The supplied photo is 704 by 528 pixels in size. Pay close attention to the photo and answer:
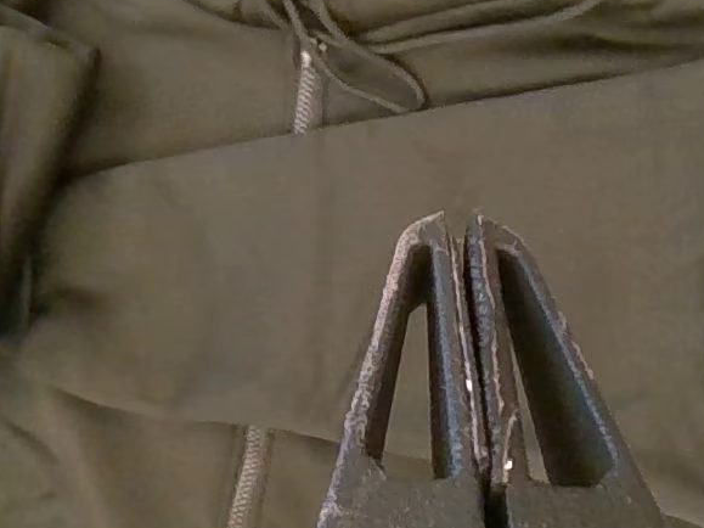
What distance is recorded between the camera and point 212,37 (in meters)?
0.476

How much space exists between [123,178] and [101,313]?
85 millimetres

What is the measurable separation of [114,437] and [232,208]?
6.31 inches

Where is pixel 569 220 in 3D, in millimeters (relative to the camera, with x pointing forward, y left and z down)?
(382, -108, -21)

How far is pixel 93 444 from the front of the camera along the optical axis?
0.491 meters

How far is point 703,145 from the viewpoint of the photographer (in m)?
0.355

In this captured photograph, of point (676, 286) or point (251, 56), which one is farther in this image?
point (251, 56)

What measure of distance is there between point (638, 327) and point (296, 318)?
182 millimetres

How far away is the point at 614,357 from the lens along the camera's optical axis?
374 mm

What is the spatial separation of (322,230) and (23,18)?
26.4cm

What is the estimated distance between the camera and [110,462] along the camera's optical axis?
1.600 feet

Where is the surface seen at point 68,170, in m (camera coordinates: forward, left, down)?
(0.523, 0.185, -0.061)

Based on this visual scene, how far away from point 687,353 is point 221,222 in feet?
0.867

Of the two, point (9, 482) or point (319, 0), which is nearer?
point (319, 0)

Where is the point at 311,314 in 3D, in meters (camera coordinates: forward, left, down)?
(0.433, 0.021, 0.028)

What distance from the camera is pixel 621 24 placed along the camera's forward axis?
0.381 meters

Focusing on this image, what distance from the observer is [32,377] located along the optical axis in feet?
1.657

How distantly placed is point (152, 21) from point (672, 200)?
0.325 m

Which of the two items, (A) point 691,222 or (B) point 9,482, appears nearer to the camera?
(A) point 691,222

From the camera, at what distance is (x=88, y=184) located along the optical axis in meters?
0.508

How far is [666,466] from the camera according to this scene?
35.6 centimetres
